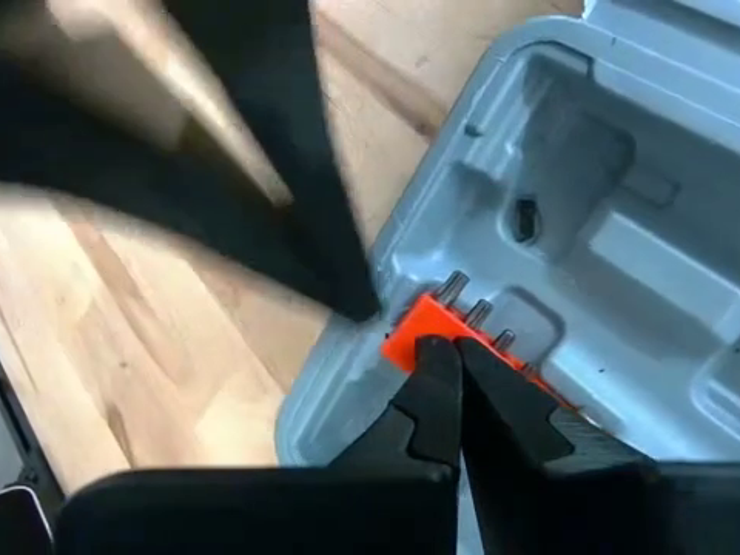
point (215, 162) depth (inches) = 3.0
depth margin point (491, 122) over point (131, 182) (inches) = 1.4
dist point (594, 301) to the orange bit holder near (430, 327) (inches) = 1.4
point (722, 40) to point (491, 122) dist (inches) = 1.8
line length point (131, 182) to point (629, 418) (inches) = 3.7
